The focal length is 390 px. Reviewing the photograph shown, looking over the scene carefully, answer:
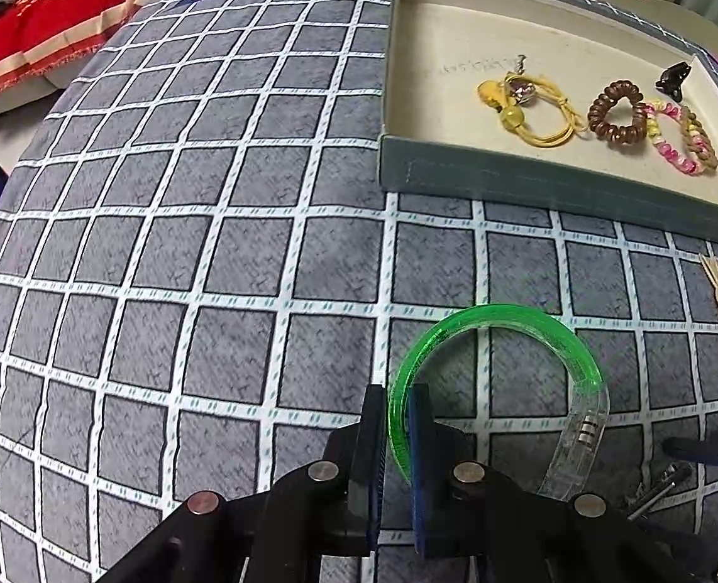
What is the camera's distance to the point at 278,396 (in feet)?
0.45

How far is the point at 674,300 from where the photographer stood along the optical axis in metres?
0.15

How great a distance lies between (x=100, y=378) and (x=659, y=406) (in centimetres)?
24.9

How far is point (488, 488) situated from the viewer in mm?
69

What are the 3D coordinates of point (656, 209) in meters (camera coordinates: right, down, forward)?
(0.147, -0.042, 0.149)

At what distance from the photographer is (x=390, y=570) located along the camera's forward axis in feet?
0.37

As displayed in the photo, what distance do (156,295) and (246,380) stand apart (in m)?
0.06

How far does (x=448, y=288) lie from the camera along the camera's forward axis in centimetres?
15.4

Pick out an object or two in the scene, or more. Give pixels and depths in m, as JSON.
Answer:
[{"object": "grey grid-patterned cloth", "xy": [193, 243], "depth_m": 0.163}]

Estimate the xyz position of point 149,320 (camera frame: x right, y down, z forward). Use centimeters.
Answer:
(-9.1, 1.2, 15.0)

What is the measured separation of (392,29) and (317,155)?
3.42 inches

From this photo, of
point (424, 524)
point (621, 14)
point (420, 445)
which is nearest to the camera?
point (424, 524)

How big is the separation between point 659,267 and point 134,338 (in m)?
0.26

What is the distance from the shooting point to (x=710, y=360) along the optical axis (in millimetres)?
137

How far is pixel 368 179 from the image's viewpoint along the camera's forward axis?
175mm

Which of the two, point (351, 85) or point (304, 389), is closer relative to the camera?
point (304, 389)

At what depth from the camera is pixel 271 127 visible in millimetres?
190

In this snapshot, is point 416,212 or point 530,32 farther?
point 530,32
